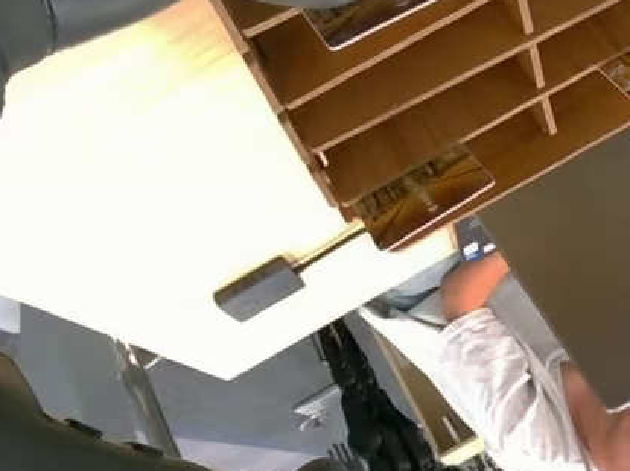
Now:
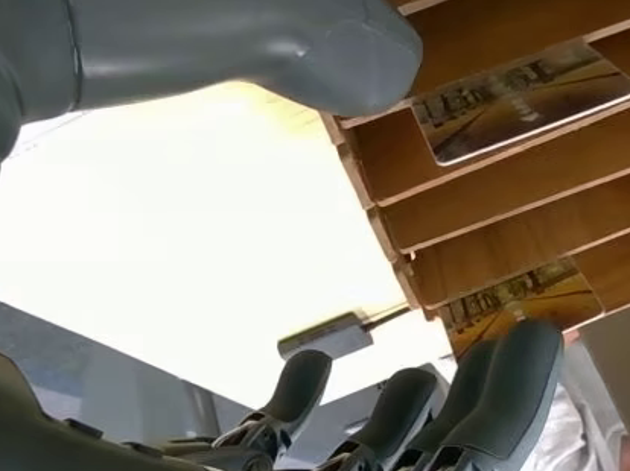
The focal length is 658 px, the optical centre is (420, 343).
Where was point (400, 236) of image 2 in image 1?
[309, 134]
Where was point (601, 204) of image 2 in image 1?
[483, 95]
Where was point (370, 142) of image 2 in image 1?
[271, 53]
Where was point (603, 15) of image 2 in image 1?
out of view
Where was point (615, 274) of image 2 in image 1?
[505, 159]
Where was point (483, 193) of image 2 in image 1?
[377, 91]
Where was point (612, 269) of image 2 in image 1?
[502, 156]
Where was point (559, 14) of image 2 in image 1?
out of view
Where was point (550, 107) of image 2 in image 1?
out of view
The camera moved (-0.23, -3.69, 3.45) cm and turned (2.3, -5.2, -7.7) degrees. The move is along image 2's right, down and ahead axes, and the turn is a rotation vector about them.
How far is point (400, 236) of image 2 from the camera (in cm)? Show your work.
Match in image 1: (309, 134)
Lens distortion: small
Without the rotation = (309, 134) rotated by (-2.3, 5.2, 7.7) degrees = (397, 156)
Shift in y = 156 - 236 = -80 px
Pixels from centre = 156 - 343 = -187 px
Depth = (focal length · move down - pixels from centre · move ahead) / shift = (658 · (-3.69) - (-187) · 3.45) / (-80) = (-2428.02 - (-645.15)) / (-80) = -1782.87 / (-80) = 22.3 cm
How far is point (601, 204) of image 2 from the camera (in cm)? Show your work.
Match in image 1: (483, 95)
Lens distortion: small
Without the rotation = (483, 95) rotated by (-2.3, 5.2, 7.7) degrees = (574, 136)
Shift in y = 136 - 204 = -68 px
Pixels from centre = 136 - 343 = -207 px
Depth = (focal length · move down - pixels from centre · move ahead) / shift = (658 · (-3.69) - (-207) · 3.45) / (-68) = (-2428.02 - (-714.15)) / (-68) = -1713.87 / (-68) = 25.2 cm
